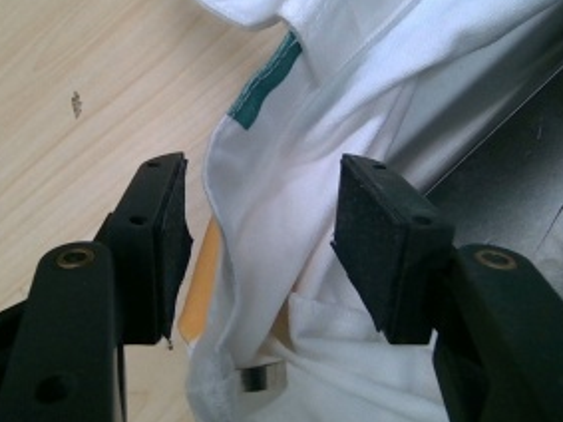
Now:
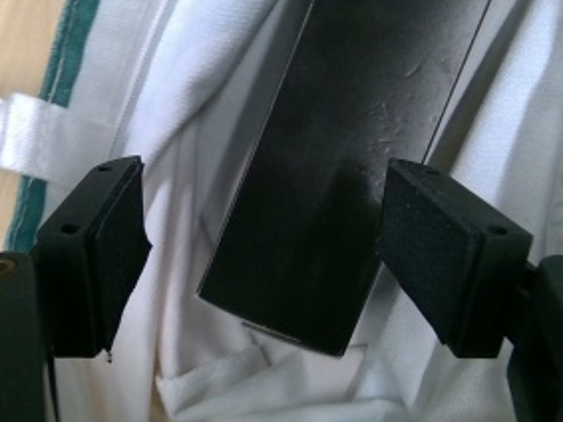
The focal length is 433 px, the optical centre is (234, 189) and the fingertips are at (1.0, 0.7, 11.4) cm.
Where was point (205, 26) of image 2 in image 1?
out of view
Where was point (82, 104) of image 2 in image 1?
[358, 1]
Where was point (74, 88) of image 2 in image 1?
out of view
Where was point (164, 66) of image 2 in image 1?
[437, 7]
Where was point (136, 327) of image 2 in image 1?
[297, 238]
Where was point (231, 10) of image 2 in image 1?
out of view
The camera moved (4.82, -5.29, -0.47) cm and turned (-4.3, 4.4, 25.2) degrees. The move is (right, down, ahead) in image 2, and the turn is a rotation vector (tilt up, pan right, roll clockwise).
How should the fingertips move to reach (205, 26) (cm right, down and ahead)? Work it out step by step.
Match in image 1: out of view, so can't triangulate
Depth by eye ≈ 14.9 cm
Right of the camera = (x - centre x) · depth / focal length = (205 - 234) · 14.9 / 433 = -1.0 cm
Down from the camera = (y - centre y) · depth / focal length = (26 - 189) · 14.9 / 433 = -5.6 cm
From the fingertips = (right, down, depth) - fingertips = (-1.0, -5.6, 14.9) - (1.0, 0.7, 11.4) = (-2.0, -6.3, 3.5) cm
Between the fingers? no
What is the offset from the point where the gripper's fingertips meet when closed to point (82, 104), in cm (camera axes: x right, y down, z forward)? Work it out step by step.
Match in image 1: (358, 1)
Lens distortion: small
Without the rotation = (358, 1) rotated by (4.3, -4.4, -25.2) degrees = (227, -65)
Shift in y = -65 - 104 = -169 px
Pixels from centre = -65 - 189 = -254 px
Depth = (focal length · move down - pixels from centre · move ahead) / shift = (433 · (-5.29) - (-254) · (-0.47)) / (-169) = (-2290.57 - 119.38) / (-169) = -2409.95 / (-169) = 14.3 cm
Right of the camera = (x - centre x) · depth / focal length = (82 - 234) · 14.3 / 433 = -5.0 cm
Down from the camera = (y - centre y) · depth / focal length = (104 - 189) · 14.3 / 433 = -2.8 cm
From the fingertips = (right, down, depth) - fingertips = (-5.0, -2.8, 14.3) - (1.0, 0.7, 11.4) = (-6.0, -3.5, 2.9) cm
Between the fingers? no
